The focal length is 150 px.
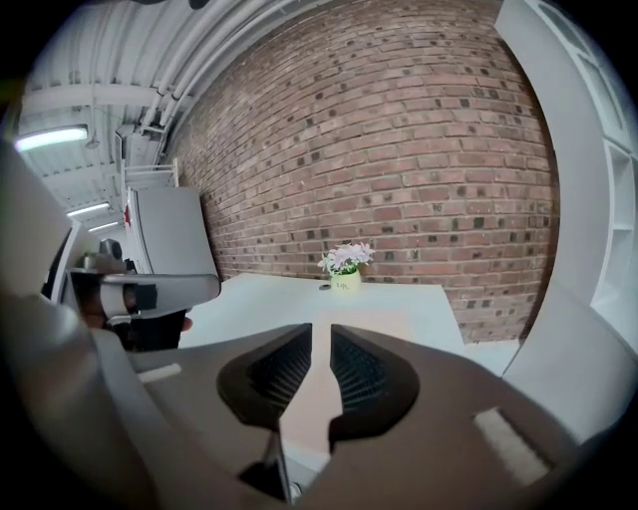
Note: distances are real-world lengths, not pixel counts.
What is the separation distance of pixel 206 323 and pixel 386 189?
2.831ft

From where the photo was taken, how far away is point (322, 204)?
2.111 feet

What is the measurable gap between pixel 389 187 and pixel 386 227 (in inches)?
5.98

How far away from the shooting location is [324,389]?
8.87 inches

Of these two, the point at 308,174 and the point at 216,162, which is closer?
the point at 308,174

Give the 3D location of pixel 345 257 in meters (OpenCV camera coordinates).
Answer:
(0.082, 0.020, 0.513)

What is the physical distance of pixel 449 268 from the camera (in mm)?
484

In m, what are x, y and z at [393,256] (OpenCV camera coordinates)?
(0.289, 0.020, 0.574)

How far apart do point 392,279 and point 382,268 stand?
6.5 cm

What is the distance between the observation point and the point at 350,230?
0.623m

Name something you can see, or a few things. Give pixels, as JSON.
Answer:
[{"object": "folder", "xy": [310, 409]}]

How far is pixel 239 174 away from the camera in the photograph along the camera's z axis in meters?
0.811

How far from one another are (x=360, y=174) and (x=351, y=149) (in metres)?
0.110

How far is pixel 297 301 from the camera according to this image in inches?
22.69

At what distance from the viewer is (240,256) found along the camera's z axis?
101.5 centimetres

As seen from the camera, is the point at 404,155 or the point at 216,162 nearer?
the point at 404,155

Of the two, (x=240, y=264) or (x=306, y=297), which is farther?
(x=240, y=264)

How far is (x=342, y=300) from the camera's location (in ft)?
1.756
